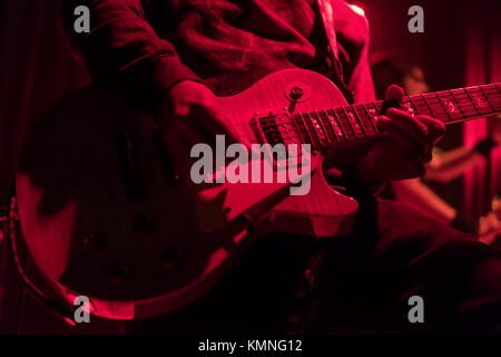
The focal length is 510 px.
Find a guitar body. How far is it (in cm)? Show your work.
Position in the image: (150, 210)
Edges: (20, 220), (321, 176)
Size in the image = √((321 − 20)² + (220 − 176)²) = 304 px
True size ≈ 41.0 cm
Depth = focal length × true size / size in the image = 510 × 41.0 / 304 = 68.8 cm
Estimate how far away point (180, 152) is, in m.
0.70
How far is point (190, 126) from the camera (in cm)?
70.5
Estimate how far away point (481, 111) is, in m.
0.84
